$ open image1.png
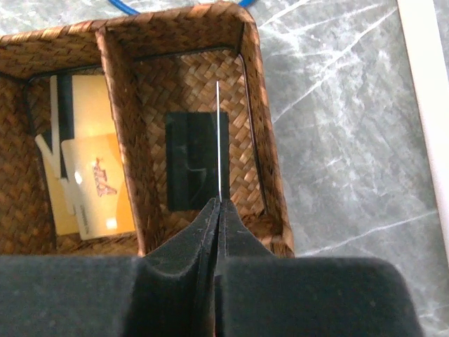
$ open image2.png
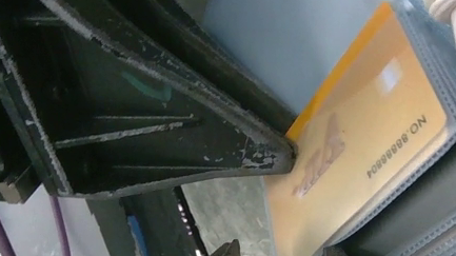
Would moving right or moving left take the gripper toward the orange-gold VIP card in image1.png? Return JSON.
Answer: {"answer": "left"}
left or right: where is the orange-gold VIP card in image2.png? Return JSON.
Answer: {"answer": "right"}
